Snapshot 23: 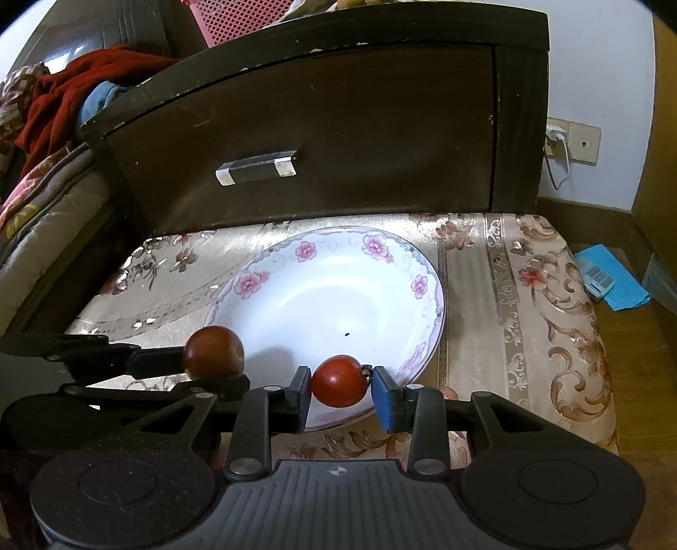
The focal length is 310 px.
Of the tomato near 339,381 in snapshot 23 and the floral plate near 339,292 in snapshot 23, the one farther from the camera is the floral plate.
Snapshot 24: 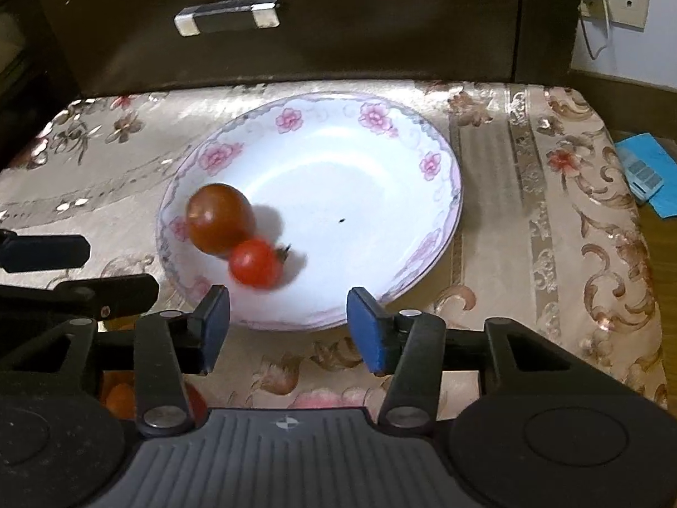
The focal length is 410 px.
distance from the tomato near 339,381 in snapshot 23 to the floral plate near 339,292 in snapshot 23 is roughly 130 mm
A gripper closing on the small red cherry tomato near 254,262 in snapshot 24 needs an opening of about 30 mm.
